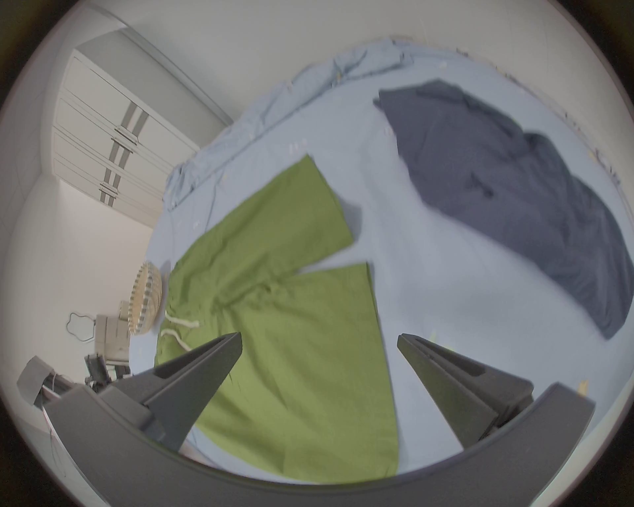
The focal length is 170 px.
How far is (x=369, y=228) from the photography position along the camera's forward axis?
20.9cm

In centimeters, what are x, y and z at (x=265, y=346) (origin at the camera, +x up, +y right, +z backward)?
(-12.3, -6.7, -20.7)

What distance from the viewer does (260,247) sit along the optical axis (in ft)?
0.882

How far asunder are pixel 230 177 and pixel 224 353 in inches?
21.80

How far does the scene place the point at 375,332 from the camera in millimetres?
160

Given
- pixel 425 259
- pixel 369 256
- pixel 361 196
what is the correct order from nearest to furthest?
pixel 425 259, pixel 369 256, pixel 361 196

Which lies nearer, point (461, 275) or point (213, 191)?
point (461, 275)

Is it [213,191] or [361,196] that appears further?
[213,191]

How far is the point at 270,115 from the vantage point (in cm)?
48.3

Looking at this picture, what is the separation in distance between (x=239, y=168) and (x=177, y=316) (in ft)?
1.483

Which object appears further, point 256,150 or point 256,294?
point 256,150

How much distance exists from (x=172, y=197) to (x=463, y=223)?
1174 mm

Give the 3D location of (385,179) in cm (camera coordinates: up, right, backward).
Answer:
(10.7, 9.9, -22.5)

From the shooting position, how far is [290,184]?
1.015 ft

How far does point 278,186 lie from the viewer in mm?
319

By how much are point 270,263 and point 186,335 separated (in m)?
0.274

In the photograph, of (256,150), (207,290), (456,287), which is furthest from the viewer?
(256,150)

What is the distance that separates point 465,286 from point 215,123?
6.007 ft

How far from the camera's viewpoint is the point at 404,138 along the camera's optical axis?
227 mm

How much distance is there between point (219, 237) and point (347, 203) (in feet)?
0.829

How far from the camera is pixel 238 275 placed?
9.15 inches

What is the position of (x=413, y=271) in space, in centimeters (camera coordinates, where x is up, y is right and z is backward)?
(-1.8, 10.3, -16.7)

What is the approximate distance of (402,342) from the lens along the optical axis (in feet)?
0.281
